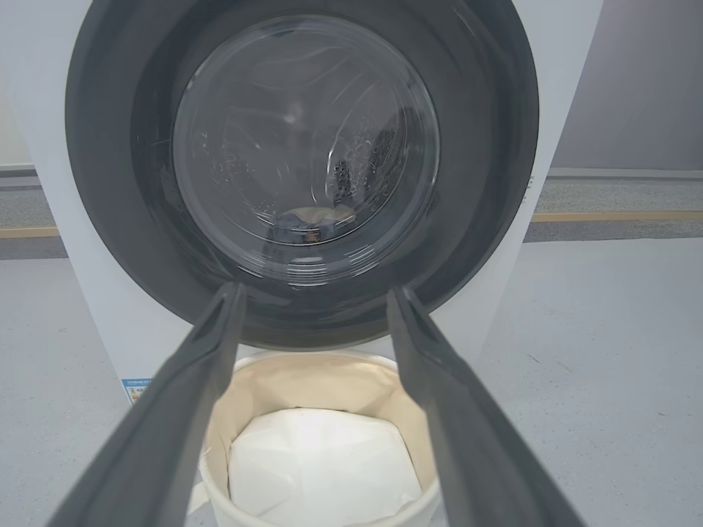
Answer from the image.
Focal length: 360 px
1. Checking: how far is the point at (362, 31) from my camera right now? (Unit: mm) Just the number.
325
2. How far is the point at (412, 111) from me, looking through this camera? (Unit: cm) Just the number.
38.0
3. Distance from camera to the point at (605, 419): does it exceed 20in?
Yes.
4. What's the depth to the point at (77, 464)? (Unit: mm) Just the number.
555
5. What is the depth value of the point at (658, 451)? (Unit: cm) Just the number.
66.9
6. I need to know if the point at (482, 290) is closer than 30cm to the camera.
No.
